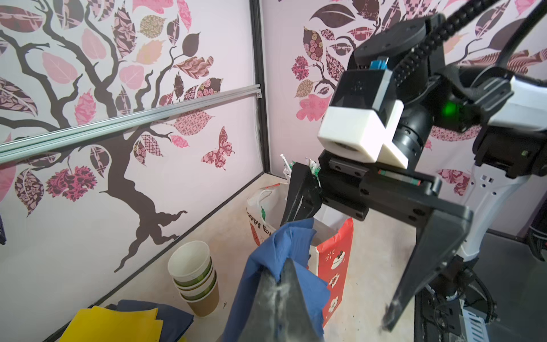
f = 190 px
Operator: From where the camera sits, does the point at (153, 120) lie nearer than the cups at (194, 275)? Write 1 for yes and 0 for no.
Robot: 0
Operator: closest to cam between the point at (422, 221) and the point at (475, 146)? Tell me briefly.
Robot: I'd say the point at (422, 221).
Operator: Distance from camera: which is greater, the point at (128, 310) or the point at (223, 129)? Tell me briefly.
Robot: The point at (223, 129) is the farther one.
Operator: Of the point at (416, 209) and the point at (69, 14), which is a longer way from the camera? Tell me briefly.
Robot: I think the point at (69, 14).
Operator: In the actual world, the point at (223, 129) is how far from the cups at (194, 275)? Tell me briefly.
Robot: Best guess: 574 mm.
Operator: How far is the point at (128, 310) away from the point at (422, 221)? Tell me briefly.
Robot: About 611 mm, straight-line.
